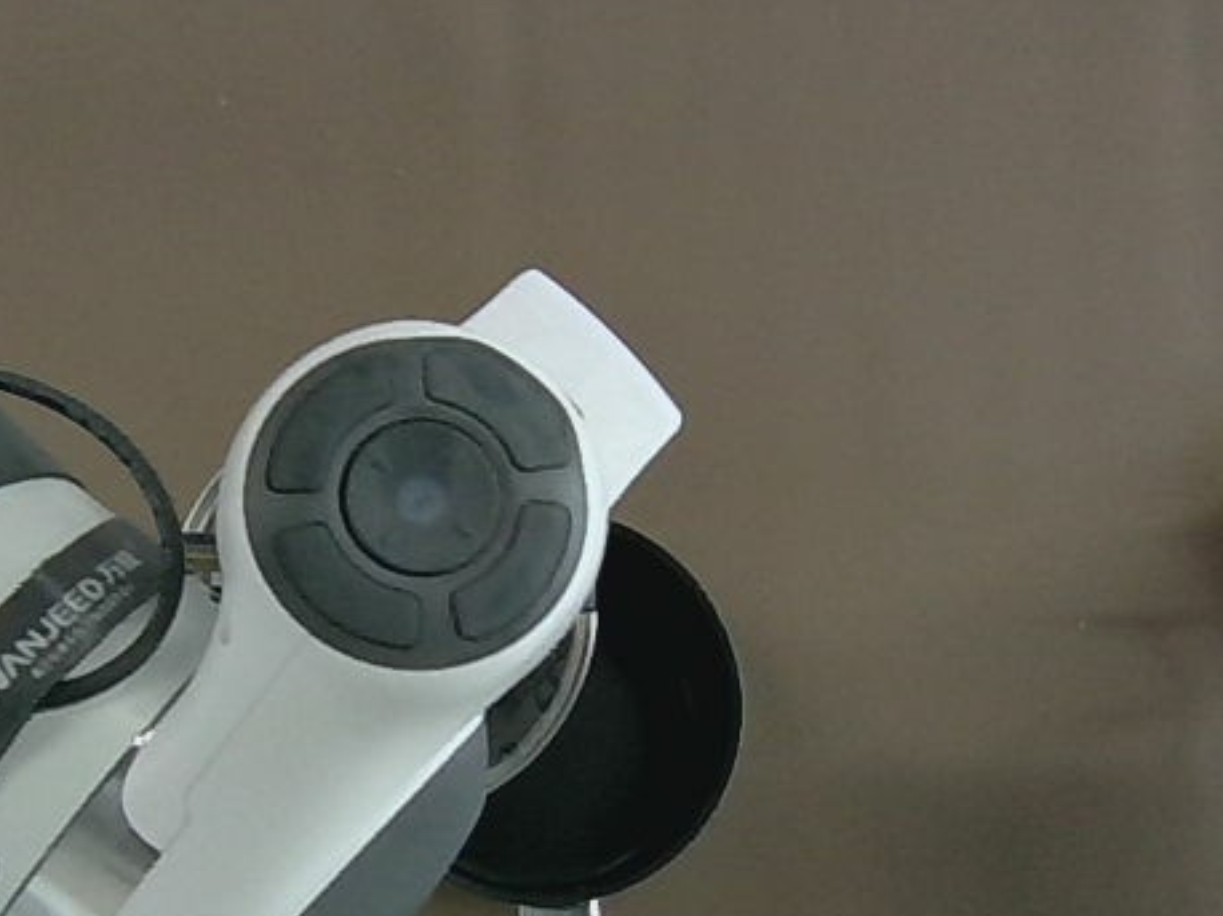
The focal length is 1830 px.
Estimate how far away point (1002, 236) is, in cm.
91.9
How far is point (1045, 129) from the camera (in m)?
0.925
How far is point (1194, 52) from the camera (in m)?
0.928
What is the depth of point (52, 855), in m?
0.385
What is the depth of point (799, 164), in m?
0.922
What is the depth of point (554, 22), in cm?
92.8
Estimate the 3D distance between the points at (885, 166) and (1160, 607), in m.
0.258
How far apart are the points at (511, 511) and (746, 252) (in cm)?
58.8
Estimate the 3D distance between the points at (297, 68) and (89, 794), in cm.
63.3
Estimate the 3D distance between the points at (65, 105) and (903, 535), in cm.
47.1
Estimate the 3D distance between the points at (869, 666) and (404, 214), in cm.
32.1
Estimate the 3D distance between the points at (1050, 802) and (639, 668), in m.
0.567
